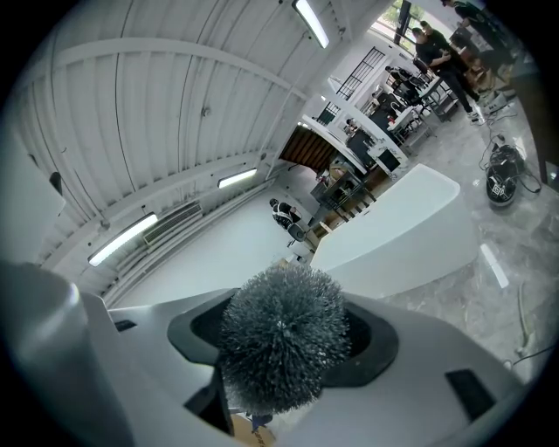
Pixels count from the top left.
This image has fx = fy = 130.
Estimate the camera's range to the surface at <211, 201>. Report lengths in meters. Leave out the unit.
2.898
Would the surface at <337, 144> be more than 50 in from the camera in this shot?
yes
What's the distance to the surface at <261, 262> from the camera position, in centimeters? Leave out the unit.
314.8
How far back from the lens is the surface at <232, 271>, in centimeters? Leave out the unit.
274.2
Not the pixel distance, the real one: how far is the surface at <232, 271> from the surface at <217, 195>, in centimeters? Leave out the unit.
181.0
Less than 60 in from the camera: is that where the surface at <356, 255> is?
yes
